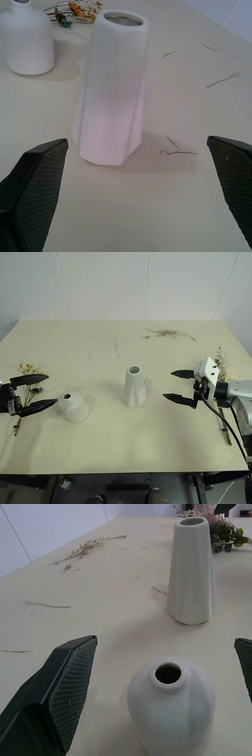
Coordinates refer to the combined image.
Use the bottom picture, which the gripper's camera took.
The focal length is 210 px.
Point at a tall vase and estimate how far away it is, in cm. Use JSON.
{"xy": [190, 569], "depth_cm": 26.5}
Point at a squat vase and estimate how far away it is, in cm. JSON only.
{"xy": [170, 711], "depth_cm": 12.4}
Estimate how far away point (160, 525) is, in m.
0.777
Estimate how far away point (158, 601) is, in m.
0.371
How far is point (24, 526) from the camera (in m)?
0.613
